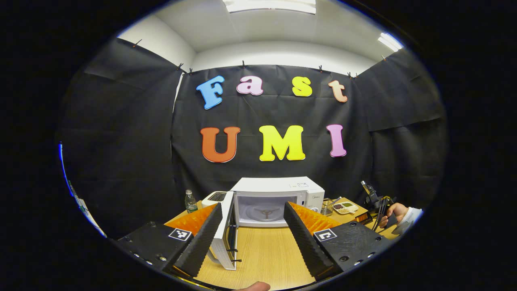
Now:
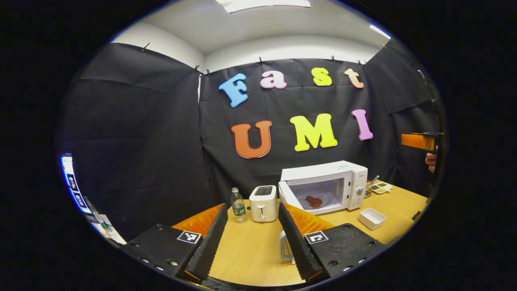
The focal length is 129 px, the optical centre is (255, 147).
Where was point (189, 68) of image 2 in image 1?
[173, 66]
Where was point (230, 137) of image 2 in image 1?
[199, 139]
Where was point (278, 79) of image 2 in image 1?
[256, 85]
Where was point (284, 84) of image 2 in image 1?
[260, 91]
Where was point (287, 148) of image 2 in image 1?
[252, 157]
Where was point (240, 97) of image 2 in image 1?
[215, 100]
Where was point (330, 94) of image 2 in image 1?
[307, 106]
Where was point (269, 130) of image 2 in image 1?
[236, 136]
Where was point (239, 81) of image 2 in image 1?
[216, 84]
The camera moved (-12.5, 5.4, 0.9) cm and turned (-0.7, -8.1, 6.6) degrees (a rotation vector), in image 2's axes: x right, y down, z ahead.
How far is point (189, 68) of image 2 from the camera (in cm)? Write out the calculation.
Match in image 1: (173, 66)
Lens distortion: too large to triangulate
Estimated depth ≈ 90.3 cm
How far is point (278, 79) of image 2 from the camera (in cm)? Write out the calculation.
Match in image 1: (256, 85)
Lens distortion: too large to triangulate
Estimated depth ≈ 97.6 cm
